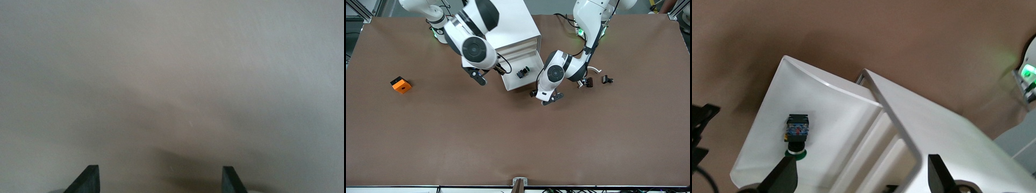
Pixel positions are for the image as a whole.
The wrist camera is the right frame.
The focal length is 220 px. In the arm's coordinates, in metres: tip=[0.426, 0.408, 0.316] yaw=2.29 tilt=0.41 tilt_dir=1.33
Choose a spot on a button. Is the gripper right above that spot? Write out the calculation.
Button: pixel (797, 134)
Where the gripper would land: (830, 41)
Error right in the picture ≈ -0.078 m
Error up in the picture ≈ -0.133 m
Picture right, in the arm's axes = (cos(yaw), sin(yaw)) = (cos(2.29), sin(2.29)) = (-0.659, 0.752)
Picture up, in the arm's axes = (-sin(yaw), cos(yaw)) = (-0.752, -0.659)
Move = error right × picture right + error up × picture up = -0.078 × (-0.659, 0.752) + (-0.133) × (-0.752, -0.659) = (0.151, 0.029) m
New position = tip + move = (0.426, 0.408) + (0.151, 0.029) = (0.577, 0.437) m
Distance to move = √(0.151² + 0.029²) = 0.154 m
Lined up (within 0.02 m)? 0.154 ≥ 0.02, so no
